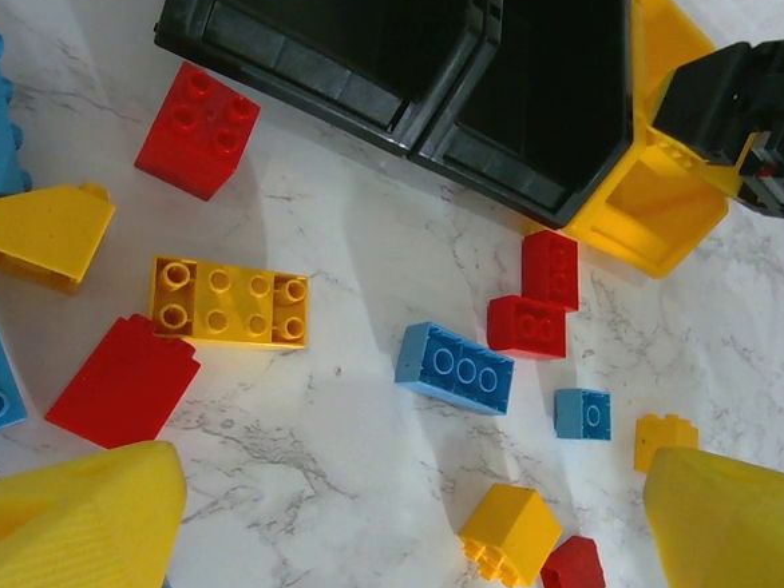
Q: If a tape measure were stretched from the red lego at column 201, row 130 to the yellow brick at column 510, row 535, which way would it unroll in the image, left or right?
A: right
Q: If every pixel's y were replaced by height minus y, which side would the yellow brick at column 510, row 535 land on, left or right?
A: right
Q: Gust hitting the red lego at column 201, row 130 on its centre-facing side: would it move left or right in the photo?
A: left
